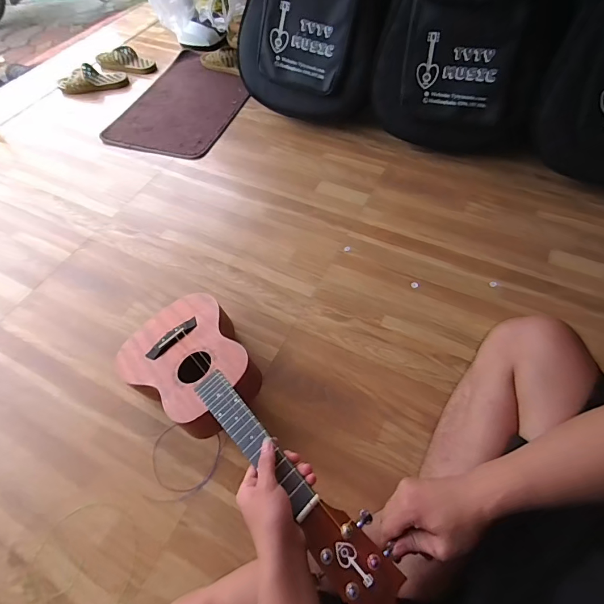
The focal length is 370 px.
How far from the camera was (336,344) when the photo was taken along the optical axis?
0.753 meters

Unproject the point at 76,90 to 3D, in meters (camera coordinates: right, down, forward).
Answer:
(-0.799, -0.761, 1.333)

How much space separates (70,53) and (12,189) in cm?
80.5

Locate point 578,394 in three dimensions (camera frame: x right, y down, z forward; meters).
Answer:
(0.340, 0.112, 0.439)

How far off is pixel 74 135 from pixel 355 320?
1.088 m

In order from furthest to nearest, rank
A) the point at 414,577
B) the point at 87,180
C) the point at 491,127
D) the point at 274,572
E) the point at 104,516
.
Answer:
the point at 87,180 → the point at 491,127 → the point at 104,516 → the point at 414,577 → the point at 274,572

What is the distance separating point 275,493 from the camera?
447 millimetres

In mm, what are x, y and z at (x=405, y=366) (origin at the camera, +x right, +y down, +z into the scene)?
(203, 123, 718)

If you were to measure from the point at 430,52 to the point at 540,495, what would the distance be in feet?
3.041

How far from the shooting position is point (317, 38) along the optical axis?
936 mm

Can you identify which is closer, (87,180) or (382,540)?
(382,540)

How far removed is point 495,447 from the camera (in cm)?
46.6

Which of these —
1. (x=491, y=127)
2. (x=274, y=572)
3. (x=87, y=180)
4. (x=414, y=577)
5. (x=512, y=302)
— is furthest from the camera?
(x=87, y=180)

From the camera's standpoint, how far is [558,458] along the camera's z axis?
39.0cm

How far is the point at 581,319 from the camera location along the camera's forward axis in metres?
0.709

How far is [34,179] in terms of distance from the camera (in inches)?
43.46

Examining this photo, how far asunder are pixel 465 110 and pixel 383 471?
844 millimetres

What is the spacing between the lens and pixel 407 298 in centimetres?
79.4

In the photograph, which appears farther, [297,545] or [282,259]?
[282,259]

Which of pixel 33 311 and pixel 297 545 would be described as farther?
pixel 33 311

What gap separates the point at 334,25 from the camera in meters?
0.904

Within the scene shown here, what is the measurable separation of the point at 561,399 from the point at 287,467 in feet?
1.147

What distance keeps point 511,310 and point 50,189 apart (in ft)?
4.050
